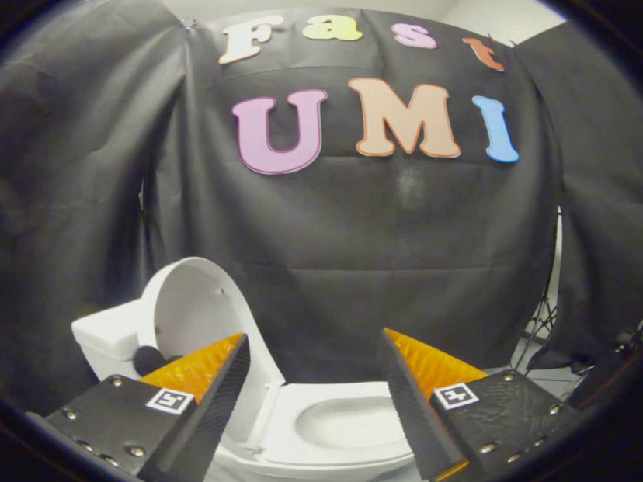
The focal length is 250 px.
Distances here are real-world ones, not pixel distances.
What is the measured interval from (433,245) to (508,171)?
0.44 meters

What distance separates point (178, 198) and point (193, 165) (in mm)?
136

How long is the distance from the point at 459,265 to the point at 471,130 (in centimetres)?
53.1

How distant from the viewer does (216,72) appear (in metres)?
0.71

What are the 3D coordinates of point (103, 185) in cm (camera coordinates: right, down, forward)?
(-59.7, -17.4, 49.2)

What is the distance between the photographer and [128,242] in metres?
0.61

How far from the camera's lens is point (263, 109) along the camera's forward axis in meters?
0.72

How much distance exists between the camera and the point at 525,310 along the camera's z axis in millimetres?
749

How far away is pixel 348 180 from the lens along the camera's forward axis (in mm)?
727

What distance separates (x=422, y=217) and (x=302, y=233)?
367 mm

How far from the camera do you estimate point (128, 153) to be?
55.0cm

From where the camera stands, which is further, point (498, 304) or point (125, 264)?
point (498, 304)

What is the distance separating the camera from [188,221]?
0.74 m

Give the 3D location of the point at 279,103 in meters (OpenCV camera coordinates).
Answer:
(-0.136, -0.517, 0.714)

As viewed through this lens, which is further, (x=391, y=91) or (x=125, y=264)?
(x=391, y=91)

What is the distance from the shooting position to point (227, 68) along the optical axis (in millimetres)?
707

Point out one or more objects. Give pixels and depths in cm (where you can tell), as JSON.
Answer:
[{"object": "pale floor", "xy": [550, 372]}, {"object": "small square marker tag", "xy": [456, 396]}, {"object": "white toilet", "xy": [309, 447]}, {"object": "seat", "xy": [285, 416]}, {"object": "white tank", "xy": [111, 338]}, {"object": "open bowl", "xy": [349, 424], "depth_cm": 44.4}]
